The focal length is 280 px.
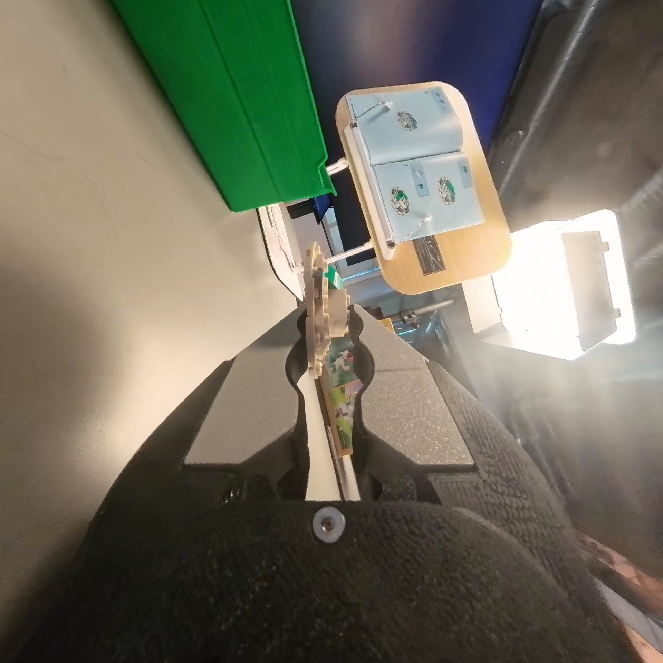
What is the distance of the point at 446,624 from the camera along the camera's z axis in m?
0.040

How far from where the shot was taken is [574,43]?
1877 mm

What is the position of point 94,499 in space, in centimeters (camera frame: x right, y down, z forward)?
(-6.9, 4.9, 8.1)

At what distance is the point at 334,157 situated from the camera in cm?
143.4

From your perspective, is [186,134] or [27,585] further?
[186,134]

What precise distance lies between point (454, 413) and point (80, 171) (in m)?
0.160

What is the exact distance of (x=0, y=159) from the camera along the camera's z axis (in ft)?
0.270

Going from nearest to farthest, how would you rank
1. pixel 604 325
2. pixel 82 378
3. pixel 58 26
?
pixel 82 378, pixel 58 26, pixel 604 325

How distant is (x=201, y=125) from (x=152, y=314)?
0.572 feet

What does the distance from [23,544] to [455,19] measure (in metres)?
1.663

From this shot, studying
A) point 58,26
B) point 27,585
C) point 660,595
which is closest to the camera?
point 27,585

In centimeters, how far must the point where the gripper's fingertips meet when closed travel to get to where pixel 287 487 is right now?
14.9

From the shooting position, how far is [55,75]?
0.110m

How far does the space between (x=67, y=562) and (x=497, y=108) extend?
1981mm

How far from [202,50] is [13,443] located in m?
0.238

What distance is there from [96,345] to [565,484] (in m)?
5.430

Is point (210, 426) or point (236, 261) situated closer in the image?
point (210, 426)

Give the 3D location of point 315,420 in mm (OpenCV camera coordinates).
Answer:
(-21, 116, 361)

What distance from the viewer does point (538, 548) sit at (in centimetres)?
5.0

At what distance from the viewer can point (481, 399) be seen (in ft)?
15.222

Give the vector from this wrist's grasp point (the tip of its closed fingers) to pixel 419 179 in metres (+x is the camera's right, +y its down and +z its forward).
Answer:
(0.138, -0.225, 0.284)

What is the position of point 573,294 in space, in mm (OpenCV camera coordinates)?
(346, -53, 399)

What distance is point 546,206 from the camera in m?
2.948

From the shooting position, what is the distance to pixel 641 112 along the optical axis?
6.441 ft

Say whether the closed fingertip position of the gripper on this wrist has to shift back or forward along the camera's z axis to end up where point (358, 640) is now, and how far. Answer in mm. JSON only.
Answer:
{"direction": "back", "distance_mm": 115}

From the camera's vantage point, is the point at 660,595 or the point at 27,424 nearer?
the point at 27,424

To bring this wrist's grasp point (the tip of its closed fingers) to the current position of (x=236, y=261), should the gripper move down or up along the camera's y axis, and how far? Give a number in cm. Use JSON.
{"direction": "up", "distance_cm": 4.8}
